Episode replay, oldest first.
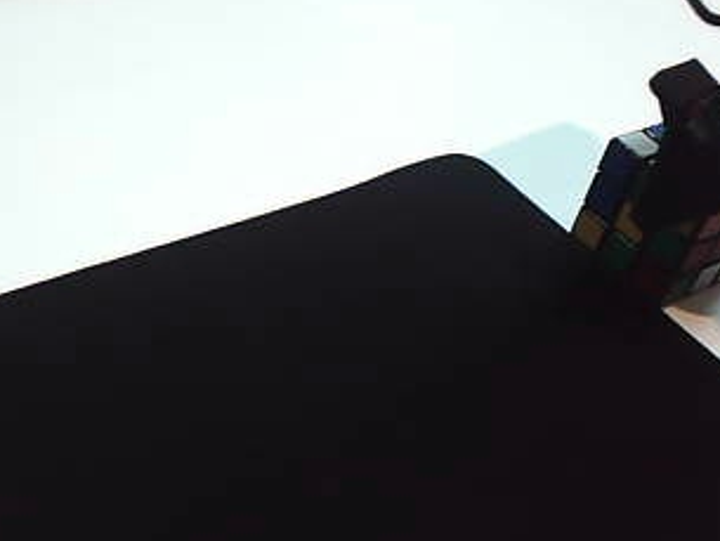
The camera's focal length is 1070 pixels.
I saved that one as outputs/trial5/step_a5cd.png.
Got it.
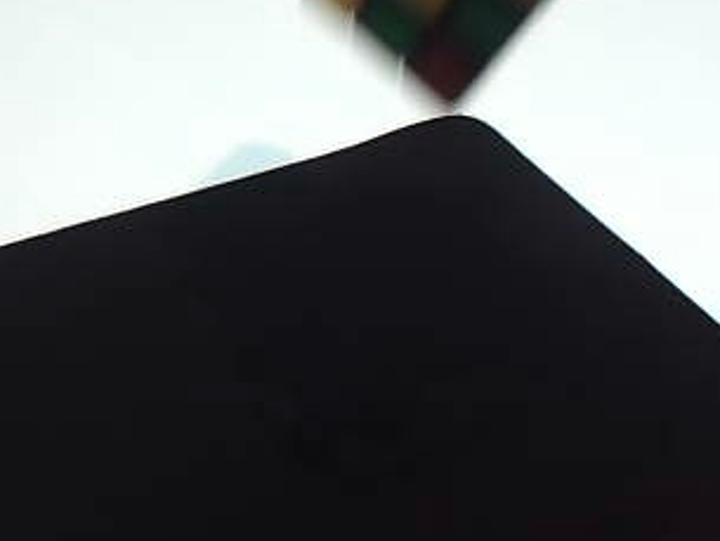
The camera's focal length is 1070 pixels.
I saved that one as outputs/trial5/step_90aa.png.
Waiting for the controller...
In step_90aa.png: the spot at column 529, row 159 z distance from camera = 0.540 m
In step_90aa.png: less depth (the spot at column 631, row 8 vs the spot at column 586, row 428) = the spot at column 586, row 428
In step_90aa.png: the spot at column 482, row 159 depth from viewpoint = 0.531 m
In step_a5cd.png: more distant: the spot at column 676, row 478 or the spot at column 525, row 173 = the spot at column 525, row 173
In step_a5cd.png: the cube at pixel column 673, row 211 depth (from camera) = 0.478 m
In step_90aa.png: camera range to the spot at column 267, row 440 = 0.378 m
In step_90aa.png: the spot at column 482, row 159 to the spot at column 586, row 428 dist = 0.162 m
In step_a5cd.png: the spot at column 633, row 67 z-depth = 0.675 m
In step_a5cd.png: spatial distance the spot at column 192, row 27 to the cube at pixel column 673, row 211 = 0.286 m
